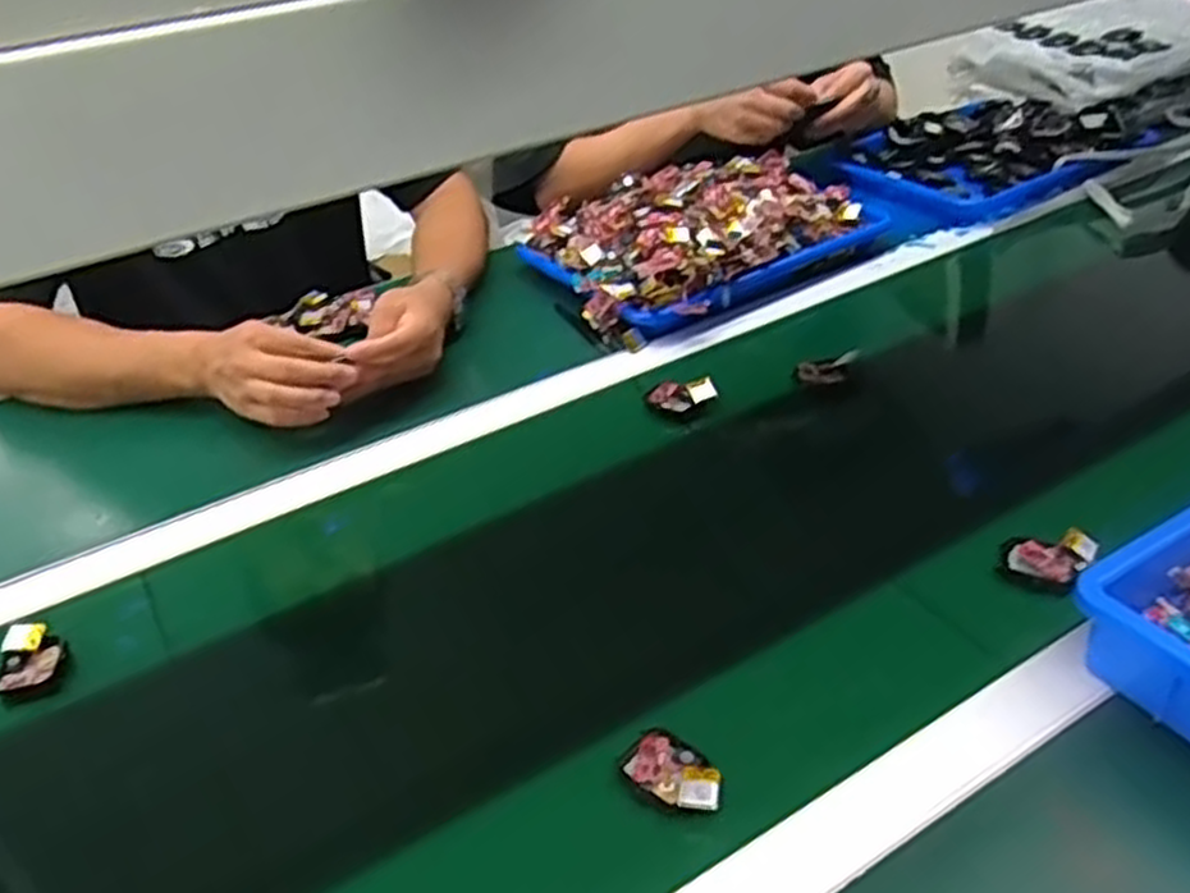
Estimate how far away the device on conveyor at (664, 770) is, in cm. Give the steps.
Edges: (629, 748), (719, 807)
Physical span: about 5.6 cm
Span in pixels = sqrt((719 - 629)^2 + (807 - 748)^2) = 108 px
Focal length: about 960 px
Distance from the camera = focal length * physical span / span in pixels = 960 * 5.6 / 108 = 49.8 cm
